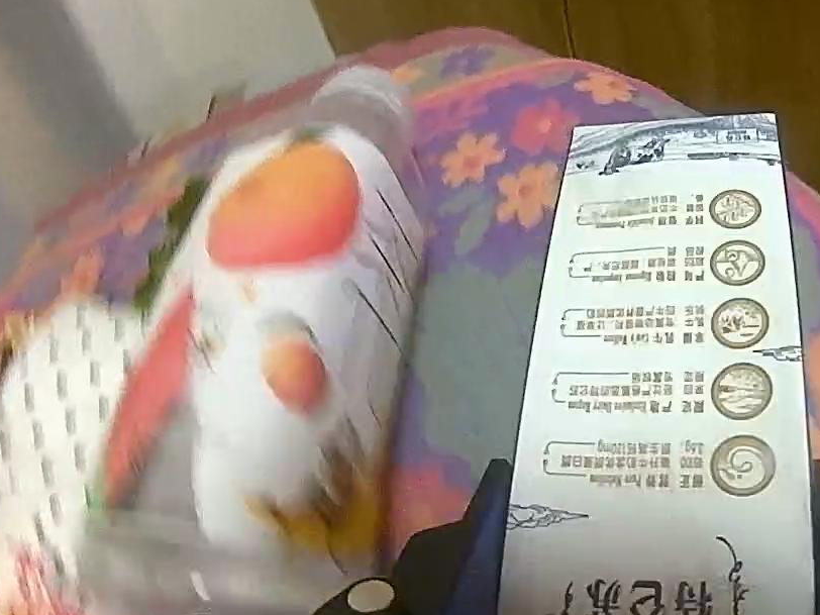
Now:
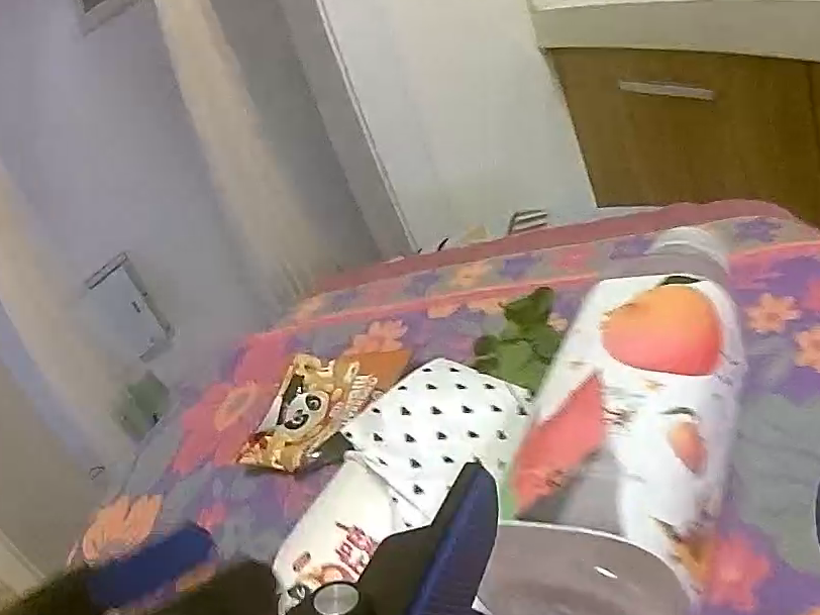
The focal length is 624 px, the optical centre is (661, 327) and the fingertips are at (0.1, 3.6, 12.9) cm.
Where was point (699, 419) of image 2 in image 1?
[314, 328]
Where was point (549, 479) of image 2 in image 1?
[130, 449]
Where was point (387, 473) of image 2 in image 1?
[13, 469]
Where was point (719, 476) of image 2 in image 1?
[366, 397]
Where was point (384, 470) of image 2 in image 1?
[10, 466]
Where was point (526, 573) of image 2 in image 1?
[115, 588]
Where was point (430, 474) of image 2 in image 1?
[57, 456]
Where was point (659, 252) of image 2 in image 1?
[316, 107]
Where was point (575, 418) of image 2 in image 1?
[163, 357]
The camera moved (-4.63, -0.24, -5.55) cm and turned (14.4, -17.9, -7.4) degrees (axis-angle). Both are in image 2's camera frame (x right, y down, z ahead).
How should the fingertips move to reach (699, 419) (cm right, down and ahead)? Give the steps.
Same point in image 1: (314, 328)
Lens distortion: too large to triangulate
Depth ≈ 18.1 cm
Right of the camera = (x - centre x) × depth / focal length = (699 - 661) × 18.1 / 624 = 1.1 cm
Down from the camera = (y - centre y) × depth / focal length = (419 - 327) × 18.1 / 624 = 2.7 cm
Offset = (right, down, depth) - fingertips = (1.1, 2.7, 18.1) - (0.1, 3.6, 12.9) = (1.0, -0.9, 5.2) cm
Between the fingers? no
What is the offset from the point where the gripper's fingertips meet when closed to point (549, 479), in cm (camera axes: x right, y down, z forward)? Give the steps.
Same point in image 1: (130, 449)
Lens distortion: too large to triangulate
Depth ≈ 16.4 cm
Right of the camera = (x - centre x) × depth / focal length = (549 - 661) × 16.4 / 624 = -2.9 cm
Down from the camera = (y - centre y) × depth / focal length = (479 - 327) × 16.4 / 624 = 4.0 cm
Offset = (right, down, depth) - fingertips = (-2.9, 4.0, 16.4) - (0.1, 3.6, 12.9) = (-3.0, 0.4, 3.5) cm
Between the fingers? no
